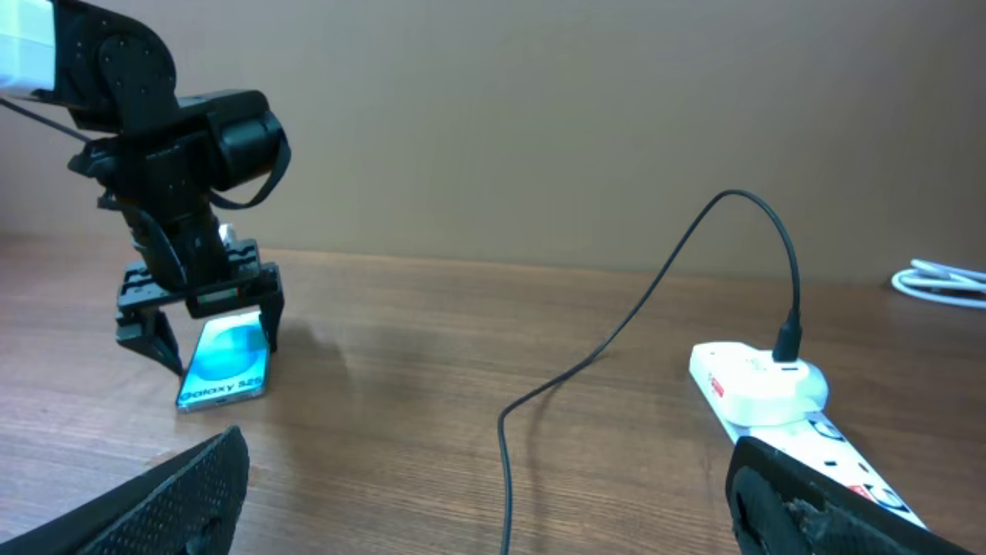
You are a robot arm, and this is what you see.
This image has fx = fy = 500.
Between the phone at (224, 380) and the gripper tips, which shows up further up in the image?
the phone at (224, 380)
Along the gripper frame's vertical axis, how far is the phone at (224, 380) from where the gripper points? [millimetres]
180 mm down
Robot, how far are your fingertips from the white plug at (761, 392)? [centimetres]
28.4 cm
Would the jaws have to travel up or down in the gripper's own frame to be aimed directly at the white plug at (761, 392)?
down
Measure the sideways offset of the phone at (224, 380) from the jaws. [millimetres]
223 mm to the left
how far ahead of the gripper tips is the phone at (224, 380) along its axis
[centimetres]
26.8 cm
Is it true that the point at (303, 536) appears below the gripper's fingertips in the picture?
yes
